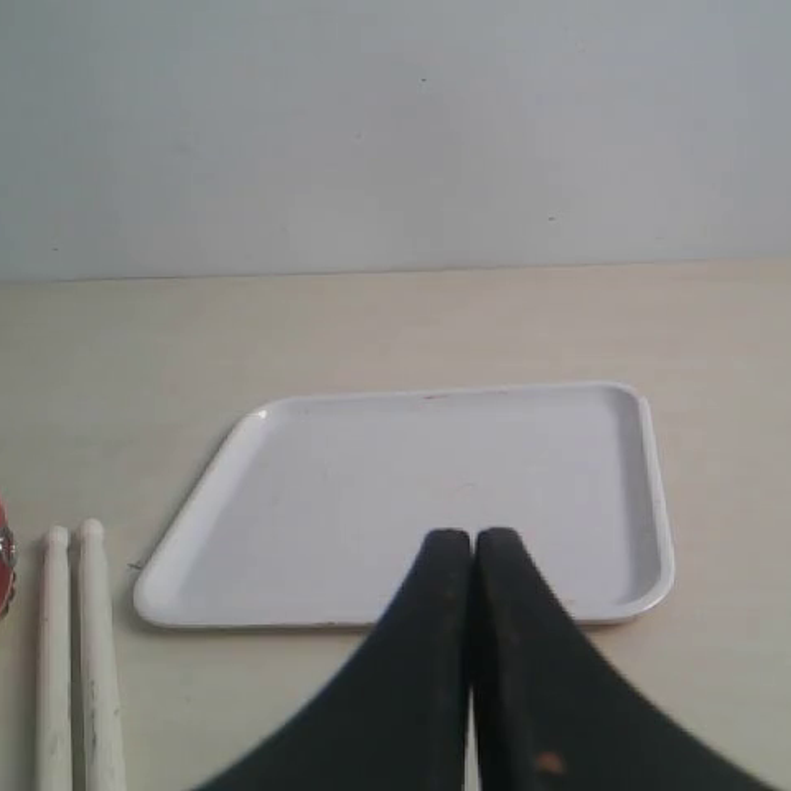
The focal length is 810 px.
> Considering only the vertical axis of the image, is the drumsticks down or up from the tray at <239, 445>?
down
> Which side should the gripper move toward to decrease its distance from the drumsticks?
left
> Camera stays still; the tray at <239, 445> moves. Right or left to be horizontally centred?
right
